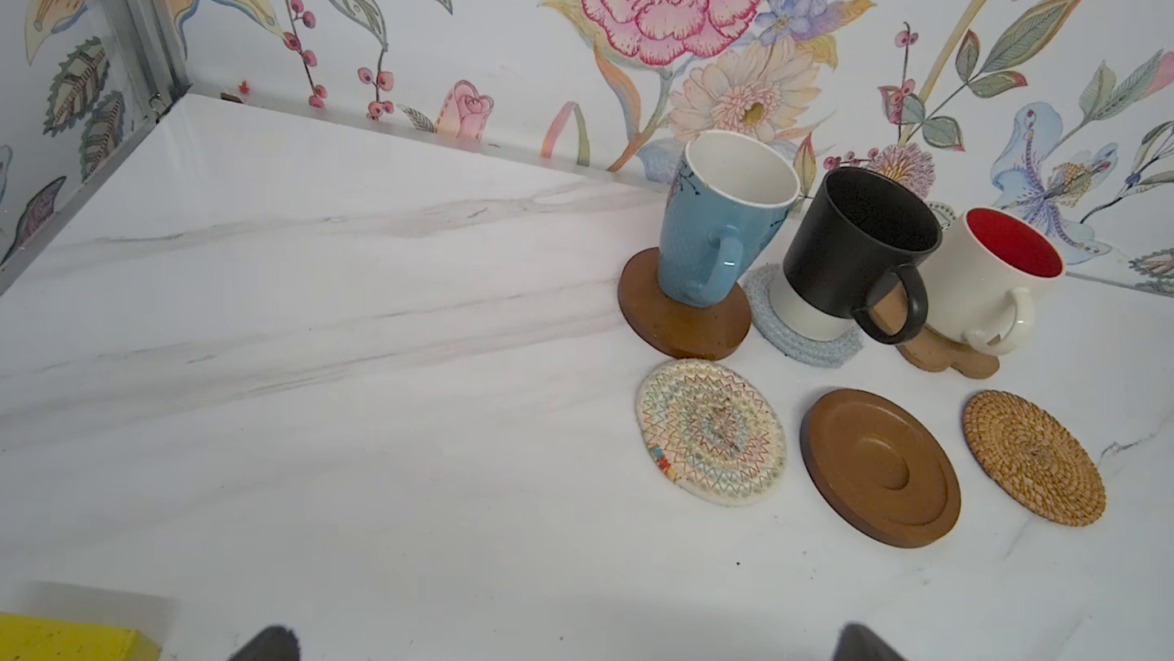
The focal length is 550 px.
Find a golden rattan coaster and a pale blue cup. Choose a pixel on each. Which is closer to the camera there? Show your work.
Golden rattan coaster: pixel (1023, 447), depth ≈ 42.3 cm
Pale blue cup: pixel (713, 214), depth ≈ 35.6 cm
Compare the depths: 35.6 < 42.3
Answer: pale blue cup
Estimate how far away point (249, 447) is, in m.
0.305
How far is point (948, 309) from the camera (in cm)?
45.9
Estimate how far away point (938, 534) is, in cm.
35.2
